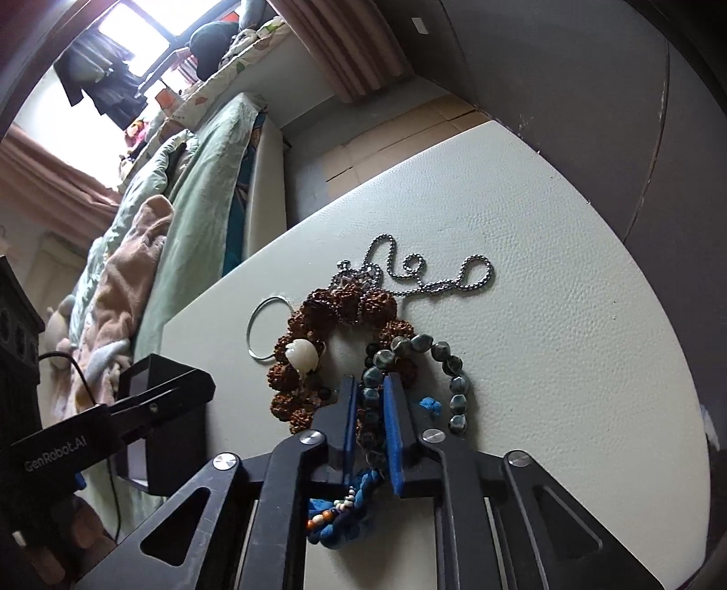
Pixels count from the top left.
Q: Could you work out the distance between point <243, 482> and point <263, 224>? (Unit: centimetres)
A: 74.8
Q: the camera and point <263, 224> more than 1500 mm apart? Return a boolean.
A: false
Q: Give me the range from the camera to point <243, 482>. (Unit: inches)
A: 2.4
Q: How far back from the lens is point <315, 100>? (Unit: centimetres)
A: 124.8
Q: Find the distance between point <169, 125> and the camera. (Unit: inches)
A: 41.0
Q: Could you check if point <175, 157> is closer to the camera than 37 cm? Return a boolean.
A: false
